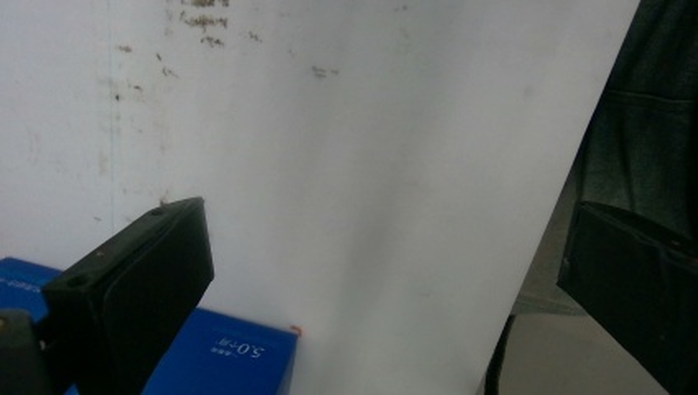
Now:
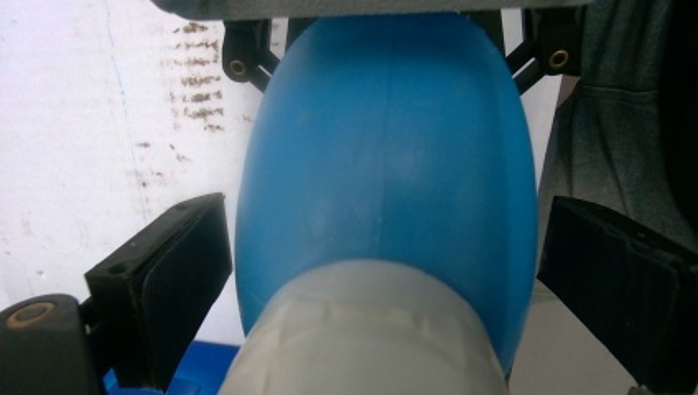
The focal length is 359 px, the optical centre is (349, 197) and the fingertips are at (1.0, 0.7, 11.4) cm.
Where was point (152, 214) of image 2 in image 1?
[121, 136]
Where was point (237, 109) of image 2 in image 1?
[245, 23]
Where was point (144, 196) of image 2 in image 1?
[115, 112]
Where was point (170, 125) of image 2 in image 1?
[161, 30]
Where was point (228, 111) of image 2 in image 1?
[232, 23]
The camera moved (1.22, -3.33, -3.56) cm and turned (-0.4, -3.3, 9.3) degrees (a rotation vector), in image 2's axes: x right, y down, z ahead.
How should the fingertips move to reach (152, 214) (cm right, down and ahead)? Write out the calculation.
Same point in image 1: (121, 136)
Lens distortion: small
Corrected for the turn = (121, 136) rotated by (0.4, 3.3, -9.3) degrees = (142, 170)
Parallax in y = 170 − 214 = -44 px
Pixels from centre = 170 − 197 = -27 px
Depth = (focal length × move down − pixels from centre × move ahead) / parallax = (359 × (-3.33) − (-27) × (-3.56)) / (-44) = (-1195.47 − 96.12) / (-44) = -1291.59 / (-44) = 29.4 cm
Right of the camera = (x − centre x) × depth / focal length = (152 − 349) × 29.4 / 359 = -16.1 cm
Down from the camera = (y − centre y) × depth / focal length = (214 − 197) × 29.4 / 359 = 1.4 cm
Offset = (right, down, depth) − fingertips = (-16.1, 1.4, 29.4) − (1.0, 0.7, 11.4) = (-17.1, 0.7, 18.0) cm
Would closing now pinch that exact spot? no
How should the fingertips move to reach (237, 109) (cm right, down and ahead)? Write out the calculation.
Same point in image 1: (245, 23)
Lens distortion: small
Corrected for the turn = (245, 23) rotated by (0.4, 3.3, -9.3) degrees = (240, 40)
Parallax in y = 40 − 109 = -69 px
Pixels from centre = 40 − 197 = -157 px
Depth = (focal length × move down − pixels from centre × move ahead) / parallax = (359 × (-3.33) − (-157) × (-3.56)) / (-69) = (-1195.47 − 558.92) / (-69) = -1754.39 / (-69) = 25.4 cm
Right of the camera = (x − centre x) × depth / focal length = (237 − 349) × 25.4 / 359 = -7.9 cm
Down from the camera = (y − centre y) × depth / focal length = (109 − 197) × 25.4 / 359 = -6.2 cm
Offset = (right, down, depth) − fingertips = (-7.9, -6.2, 25.4) − (1.0, 0.7, 11.4) = (-8.9, -6.9, 14.0) cm
Would closing now pinch that exact spot? no
